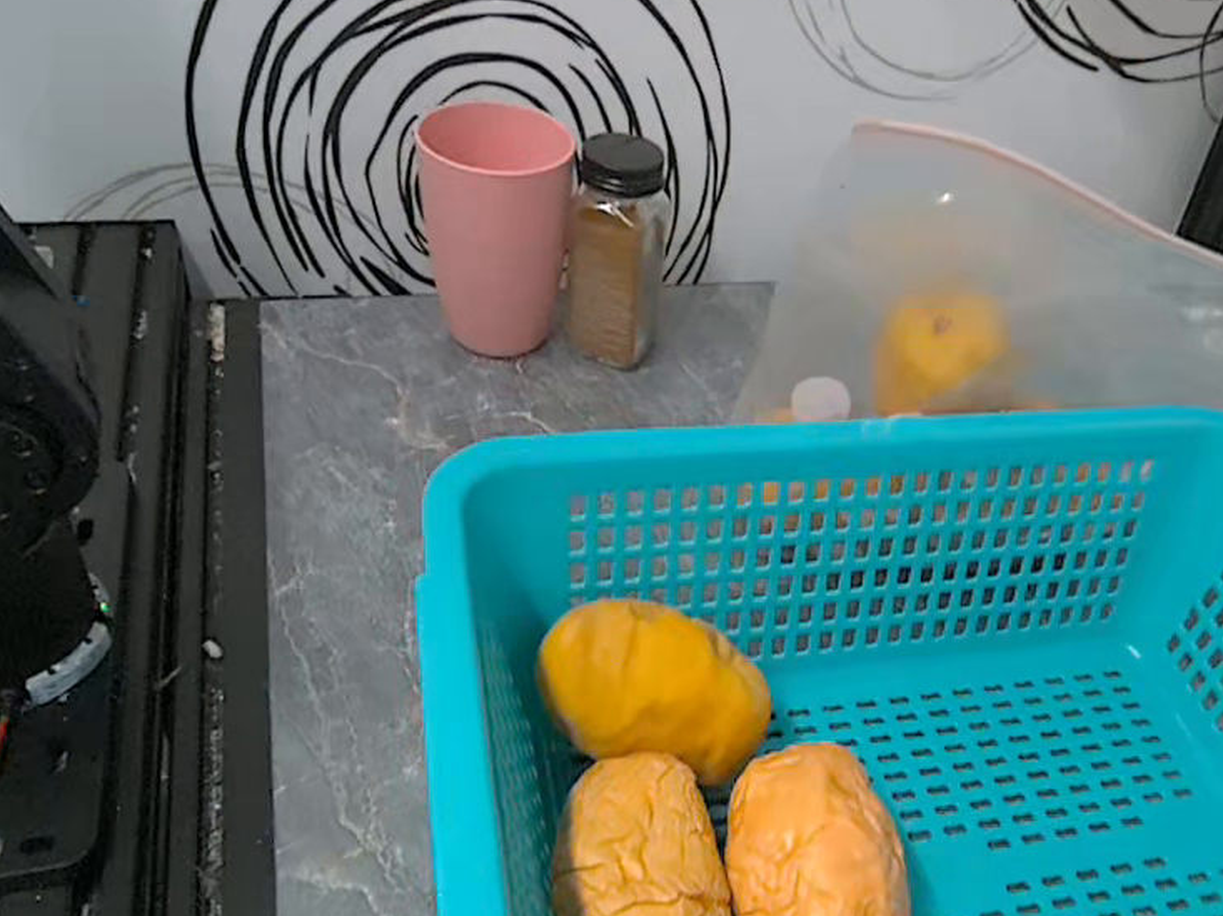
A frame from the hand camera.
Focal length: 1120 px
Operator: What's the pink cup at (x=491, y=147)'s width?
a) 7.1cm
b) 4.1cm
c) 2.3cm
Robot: a)
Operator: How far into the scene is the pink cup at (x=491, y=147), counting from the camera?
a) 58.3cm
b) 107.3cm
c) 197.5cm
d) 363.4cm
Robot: a)
